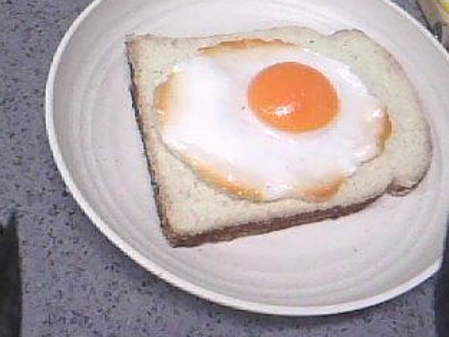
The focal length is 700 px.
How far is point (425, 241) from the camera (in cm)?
29.8
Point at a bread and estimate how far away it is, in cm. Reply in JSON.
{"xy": [198, 212], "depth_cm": 28.4}
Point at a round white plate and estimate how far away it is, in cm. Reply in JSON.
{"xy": [350, 263], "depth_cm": 29.5}
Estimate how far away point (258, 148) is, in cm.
30.0
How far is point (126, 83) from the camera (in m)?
0.34
